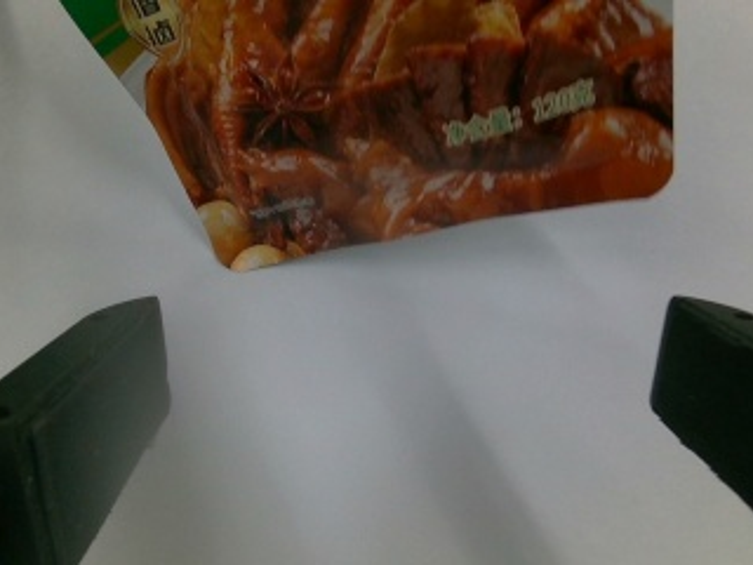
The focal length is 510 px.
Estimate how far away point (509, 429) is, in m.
0.168
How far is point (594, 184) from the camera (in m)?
0.143
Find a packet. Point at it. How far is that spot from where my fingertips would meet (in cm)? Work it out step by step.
Where the fingertips would meet: pixel (402, 312), depth ≈ 11.2 cm
Packet: pixel (377, 121), depth ≈ 15.3 cm
Forward = object depth − fingertip depth = 15.3 − 11.2 = 4.1 cm
Right of the fingertips ≈ -0.4 cm
Down from the fingertips ≈ -5.5 cm
Total distance = √(forward² + right² + down²) = √(4.1² + (-0.4)² + (-5.5)²) = 6.9 cm
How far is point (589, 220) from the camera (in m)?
0.206
